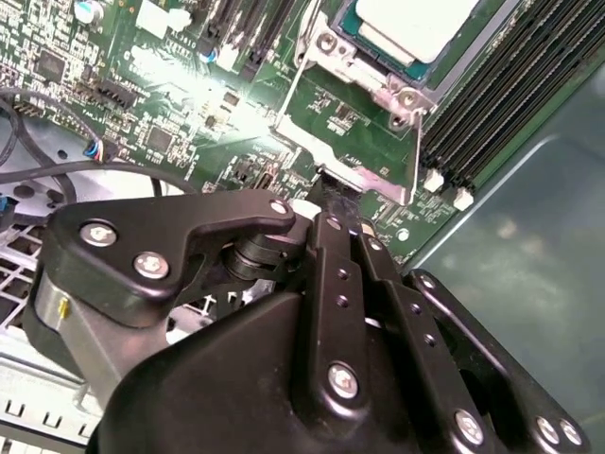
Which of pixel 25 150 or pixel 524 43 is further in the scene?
pixel 25 150

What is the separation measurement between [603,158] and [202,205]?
0.17 m

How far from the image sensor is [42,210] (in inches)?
8.98

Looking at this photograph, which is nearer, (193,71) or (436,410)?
(436,410)

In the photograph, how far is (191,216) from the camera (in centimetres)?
9.1

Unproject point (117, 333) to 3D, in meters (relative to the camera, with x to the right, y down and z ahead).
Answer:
(-0.033, 0.019, 0.067)

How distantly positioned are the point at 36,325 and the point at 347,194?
0.12 meters

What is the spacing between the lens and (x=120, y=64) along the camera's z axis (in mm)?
178

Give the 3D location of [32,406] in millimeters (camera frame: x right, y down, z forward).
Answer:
(-138, 93, 191)

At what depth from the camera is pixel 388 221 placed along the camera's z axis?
22.1 cm

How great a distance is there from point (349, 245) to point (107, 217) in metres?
0.07

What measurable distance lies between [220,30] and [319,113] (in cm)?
5.9

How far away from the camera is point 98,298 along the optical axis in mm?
67

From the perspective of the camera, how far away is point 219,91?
184mm

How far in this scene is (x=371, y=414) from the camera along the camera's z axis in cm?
6.7

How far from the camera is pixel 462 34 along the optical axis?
0.17 m

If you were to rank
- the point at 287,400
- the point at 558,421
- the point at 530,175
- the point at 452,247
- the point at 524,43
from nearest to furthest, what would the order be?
the point at 287,400, the point at 558,421, the point at 524,43, the point at 530,175, the point at 452,247

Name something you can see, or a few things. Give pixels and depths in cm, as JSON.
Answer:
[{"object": "cpu cover", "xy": [363, 52], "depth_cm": 16.8}]
